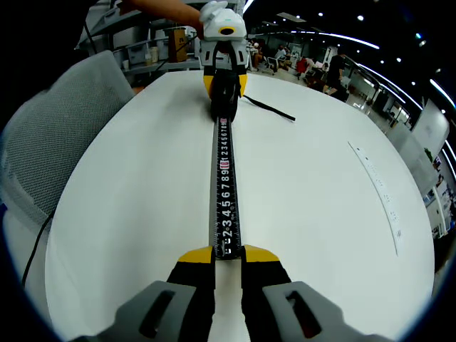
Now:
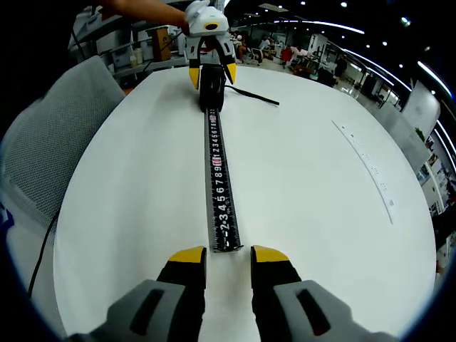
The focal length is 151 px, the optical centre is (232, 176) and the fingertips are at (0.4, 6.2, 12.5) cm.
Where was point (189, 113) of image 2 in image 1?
[199, 119]
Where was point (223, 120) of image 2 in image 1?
[234, 129]
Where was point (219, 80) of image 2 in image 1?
[233, 87]
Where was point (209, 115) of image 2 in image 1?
[220, 119]
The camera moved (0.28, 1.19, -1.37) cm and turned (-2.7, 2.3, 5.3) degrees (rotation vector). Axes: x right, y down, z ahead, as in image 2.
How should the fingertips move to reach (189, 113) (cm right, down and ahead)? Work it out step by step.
Same point in image 1: (199, 119)
Lens distortion: small
With the camera's turn undone = (199, 119) rotated by (2.7, -2.3, -5.3) degrees = (186, 114)
Shift in x = 186 - 189 = -3 px, too small to triangulate
Depth ≈ 26.3 cm
Right of the camera ≈ -8.2 cm
Down from the camera ≈ -12.0 cm
Offset = (right, down, depth) - fingertips = (-8.2, -12.0, 26.3) - (0.4, 6.2, 12.5) = (-8.6, -18.2, 13.8) cm
Between the fingers? no
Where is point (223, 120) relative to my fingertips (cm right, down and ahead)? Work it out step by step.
Same point in image 1: (234, 129)
Lens distortion: small
With the camera's turn undone = (234, 129) rotated by (2.7, -2.3, -5.3) degrees = (223, 121)
Shift in y = 121 - 120 = 1 px, too small to triangulate
Depth ≈ 25.7 cm
Right of the camera ≈ -1.6 cm
Down from the camera ≈ -10.1 cm
Offset = (right, down, depth) - fingertips = (-1.6, -10.1, 25.7) - (0.4, 6.2, 12.5) = (-2.0, -16.3, 13.2) cm
Between the fingers? no
